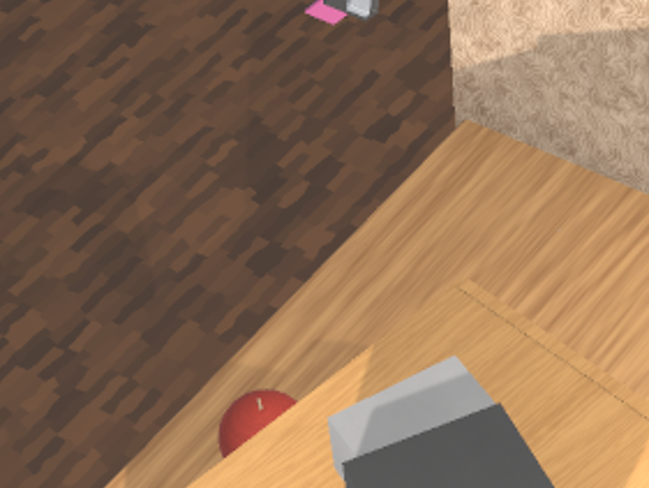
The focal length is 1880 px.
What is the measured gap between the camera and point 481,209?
1.62 m

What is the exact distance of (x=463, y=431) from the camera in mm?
966

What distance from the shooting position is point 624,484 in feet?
3.33

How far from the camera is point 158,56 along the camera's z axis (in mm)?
2758

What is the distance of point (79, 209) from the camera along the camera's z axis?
2.54 meters

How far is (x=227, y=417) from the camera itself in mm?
1414
